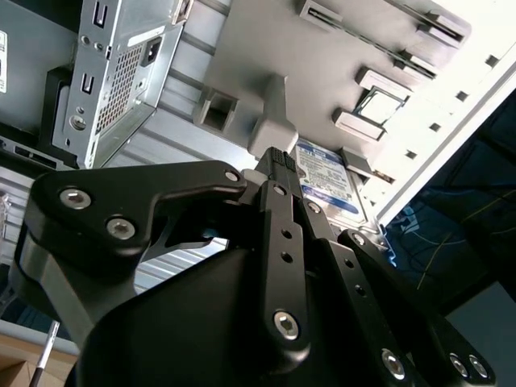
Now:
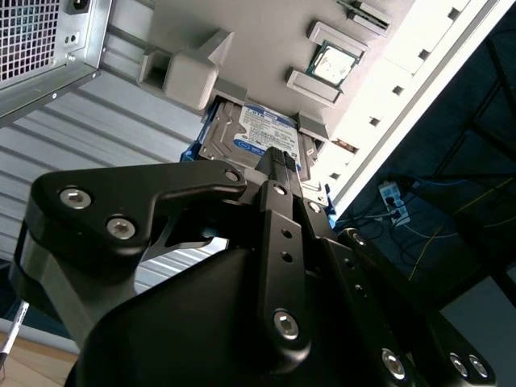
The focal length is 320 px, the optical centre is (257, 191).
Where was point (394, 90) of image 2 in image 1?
[432, 127]
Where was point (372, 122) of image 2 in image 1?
[408, 154]
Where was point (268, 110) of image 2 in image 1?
[316, 147]
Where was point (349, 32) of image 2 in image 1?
[395, 78]
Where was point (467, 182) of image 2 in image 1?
[475, 191]
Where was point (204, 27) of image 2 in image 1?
[259, 71]
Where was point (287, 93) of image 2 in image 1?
[334, 131]
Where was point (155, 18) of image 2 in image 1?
[213, 62]
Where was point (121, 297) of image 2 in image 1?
on the gripper
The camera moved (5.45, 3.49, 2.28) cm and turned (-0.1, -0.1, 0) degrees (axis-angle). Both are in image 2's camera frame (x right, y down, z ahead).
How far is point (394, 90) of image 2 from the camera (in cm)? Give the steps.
Match in image 1: (432, 127)
Lens distortion: small
Corrected for the turn = (432, 127) rotated by (0.1, 0.1, 0) degrees = (433, 126)
Parallax in x = 433 - 394 = 39 px
Pixels from centre = 433 - 257 = 176 px
Depth = (focal length * move right - pixels from centre * move ahead) / parallax = (320 * 5.45 - 176 * 2.28) / 39 = (1744 - 401.28) / 39 = 1342.72 / 39 = 34.4 cm
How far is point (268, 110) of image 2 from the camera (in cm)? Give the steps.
Match in image 1: (316, 147)
Lens distortion: small
Corrected for the turn = (316, 147) rotated by (0.1, 0.1, 0) degrees = (317, 146)
Parallax in x = 317 - 268 = 49 px
Pixels from centre = 317 - 257 = 60 px
Depth = (focal length * move right - pixels from centre * move ahead) / parallax = (320 * 5.45 - 60 * 2.28) / 49 = (1744 - 136.8) / 49 = 1607.2 / 49 = 32.8 cm
